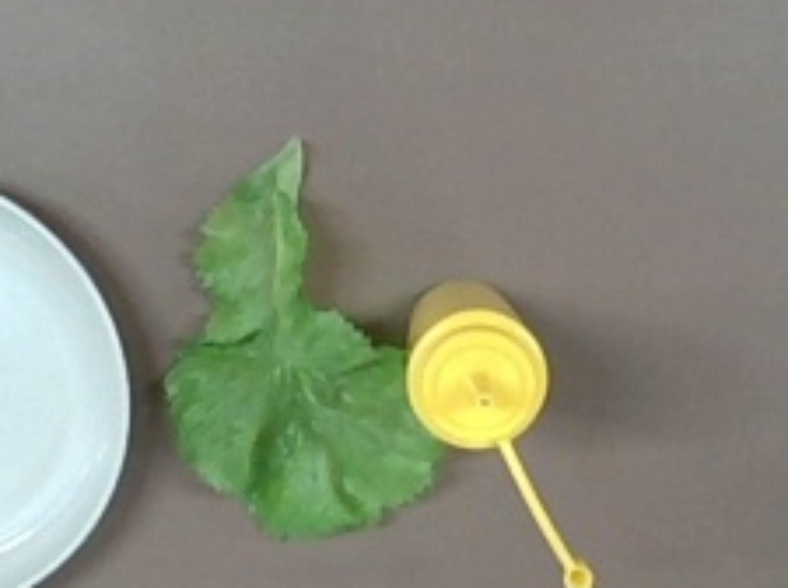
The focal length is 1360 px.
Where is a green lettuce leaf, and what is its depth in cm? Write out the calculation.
Location: (288, 407)
Edge pixels: (204, 223), (352, 525)
Size in pixels = sqrt((352 - 204)**2 + (525 - 223)**2) = 336 px
Actual size ~ 14.5 cm
Depth = focal length * actual size / size in pixels = 1360 * 14.5 / 336 = 58.7 cm
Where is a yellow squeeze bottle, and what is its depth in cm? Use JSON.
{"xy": [474, 355], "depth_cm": 45.3}
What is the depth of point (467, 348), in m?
0.45
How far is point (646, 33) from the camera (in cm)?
57.1
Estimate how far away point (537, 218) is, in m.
0.59
